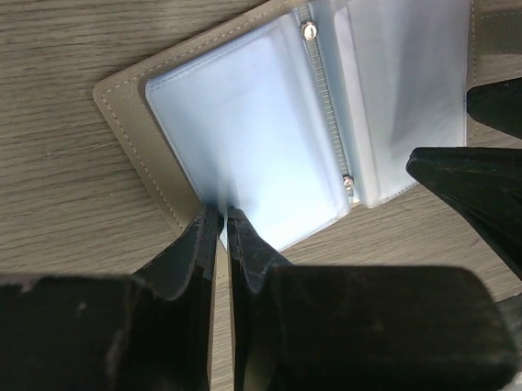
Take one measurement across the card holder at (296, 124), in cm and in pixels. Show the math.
Actual size: about 13.5 cm
Edge pixels: (188, 179), (467, 41)
Size in pixels = sqrt((467 - 188)^2 + (179 - 41)^2) = 311 px
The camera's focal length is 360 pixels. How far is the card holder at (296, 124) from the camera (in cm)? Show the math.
Depth = focal length * actual size / size in pixels = 360 * 13.5 / 311 = 15.6 cm
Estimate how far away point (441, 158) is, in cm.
13.1
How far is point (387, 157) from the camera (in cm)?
16.4
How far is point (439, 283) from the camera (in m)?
0.034
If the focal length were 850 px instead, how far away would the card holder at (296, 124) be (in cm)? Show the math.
Depth = focal length * actual size / size in pixels = 850 * 13.5 / 311 = 36.9 cm
